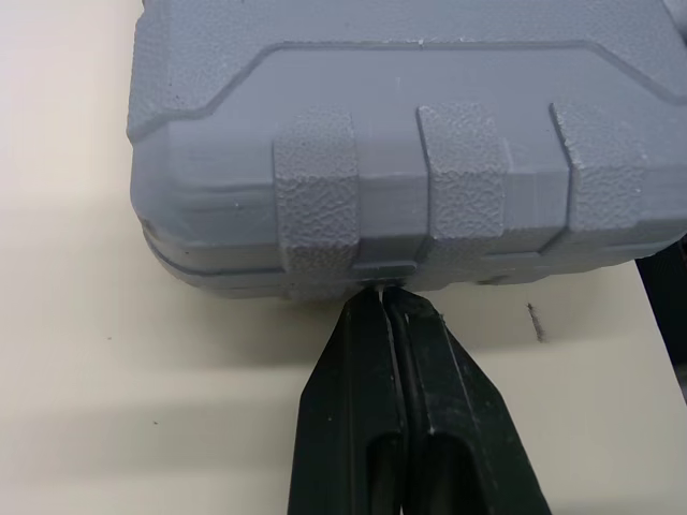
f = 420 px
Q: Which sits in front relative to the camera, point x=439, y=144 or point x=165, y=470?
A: Point x=439, y=144
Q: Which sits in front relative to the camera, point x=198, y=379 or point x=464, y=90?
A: Point x=464, y=90
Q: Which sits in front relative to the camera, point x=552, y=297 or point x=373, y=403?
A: Point x=373, y=403
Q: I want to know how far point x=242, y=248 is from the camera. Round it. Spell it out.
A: Seven centimetres
